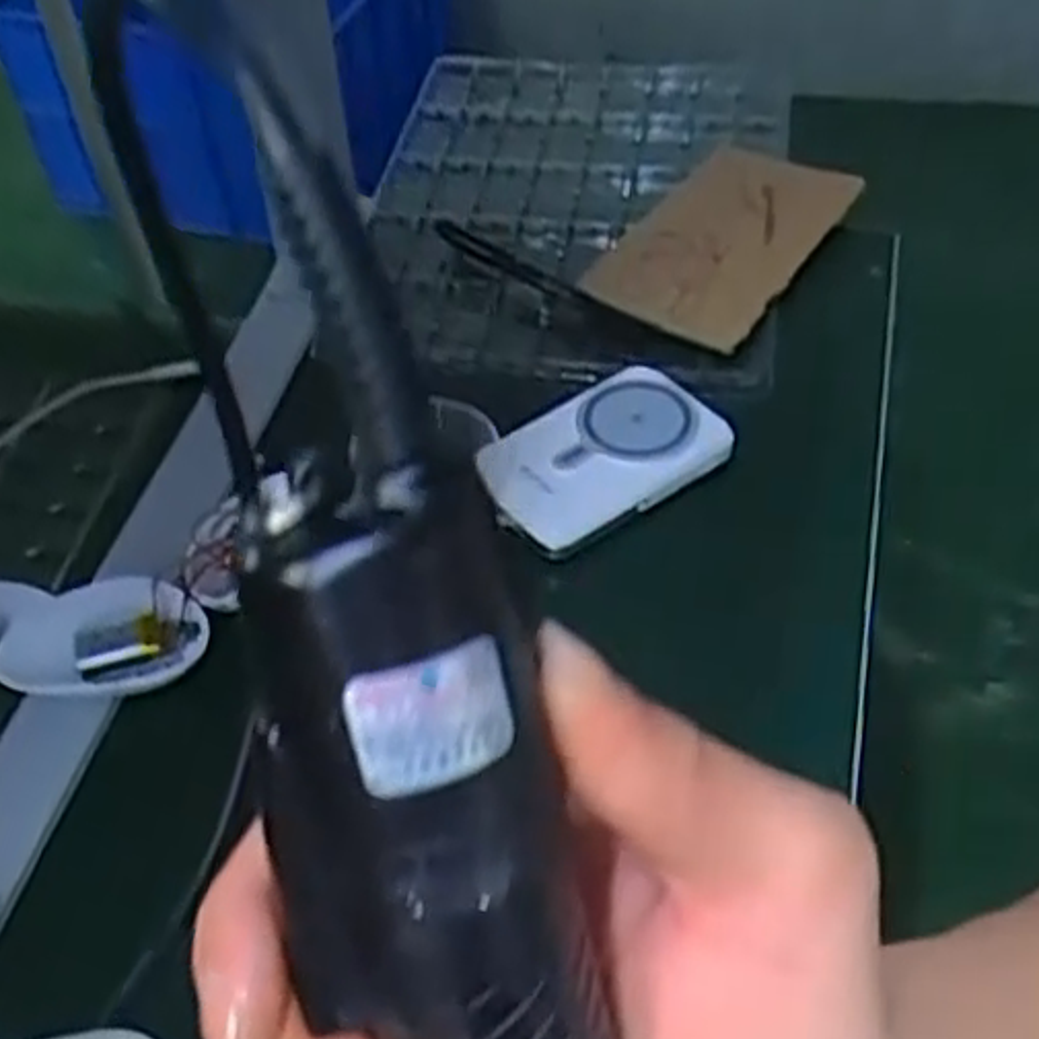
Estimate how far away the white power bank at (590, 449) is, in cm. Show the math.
Opposite edges: (499, 514), (703, 402)
Real size ≈ 10.7 cm
Size in pixels = √((703 - 499)² + (514 - 402)²) = 233 px
Focal length ≈ 1250 px
Distance = focal length × real size / size in pixels = 1250 × 10.7 / 233 = 57.4 cm
